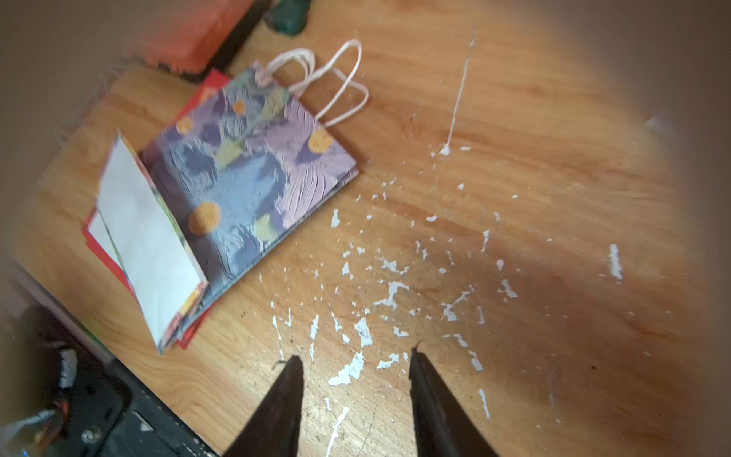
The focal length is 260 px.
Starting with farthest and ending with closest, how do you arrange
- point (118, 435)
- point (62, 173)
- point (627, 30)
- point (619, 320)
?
point (62, 173), point (627, 30), point (118, 435), point (619, 320)

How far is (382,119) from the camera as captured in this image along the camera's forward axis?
1.033ft

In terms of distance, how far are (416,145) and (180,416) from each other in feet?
1.16

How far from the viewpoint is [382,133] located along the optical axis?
30.8cm

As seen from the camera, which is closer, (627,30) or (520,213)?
(520,213)

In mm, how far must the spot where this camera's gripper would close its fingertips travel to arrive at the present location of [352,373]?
155

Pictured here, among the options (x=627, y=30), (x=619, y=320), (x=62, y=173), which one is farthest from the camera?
(x=62, y=173)

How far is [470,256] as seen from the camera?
24.4 centimetres

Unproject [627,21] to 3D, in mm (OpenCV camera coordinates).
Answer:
(313, -217, 295)

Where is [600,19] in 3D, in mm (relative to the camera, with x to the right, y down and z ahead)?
(290, -225, 303)

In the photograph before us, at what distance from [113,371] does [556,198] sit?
486 mm

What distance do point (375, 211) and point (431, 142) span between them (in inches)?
3.90

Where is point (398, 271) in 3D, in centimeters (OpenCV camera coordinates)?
(4.0, 4.4, 25.2)

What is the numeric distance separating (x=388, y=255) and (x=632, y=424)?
8.33 inches

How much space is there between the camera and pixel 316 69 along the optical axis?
0.36 meters

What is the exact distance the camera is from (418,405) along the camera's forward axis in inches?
3.35

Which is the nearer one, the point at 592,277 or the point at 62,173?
the point at 592,277

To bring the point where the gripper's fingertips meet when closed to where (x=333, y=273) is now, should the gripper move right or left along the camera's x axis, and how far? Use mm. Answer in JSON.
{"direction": "left", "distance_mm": 26}

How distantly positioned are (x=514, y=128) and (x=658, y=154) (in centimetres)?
12.5

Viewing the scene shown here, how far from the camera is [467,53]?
0.32 metres

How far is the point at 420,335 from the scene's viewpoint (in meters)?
0.23

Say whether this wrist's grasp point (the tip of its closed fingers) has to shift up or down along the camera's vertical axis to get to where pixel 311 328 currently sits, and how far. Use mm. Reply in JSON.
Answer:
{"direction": "down", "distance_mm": 45}

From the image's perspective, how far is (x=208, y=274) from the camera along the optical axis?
256 mm

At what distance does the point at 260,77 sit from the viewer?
32.7 centimetres

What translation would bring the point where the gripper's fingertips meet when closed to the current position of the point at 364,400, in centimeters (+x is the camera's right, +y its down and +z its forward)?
(0.6, 9.3, 12.6)

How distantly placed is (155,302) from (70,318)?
0.15 m

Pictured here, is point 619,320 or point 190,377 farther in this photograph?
point 190,377
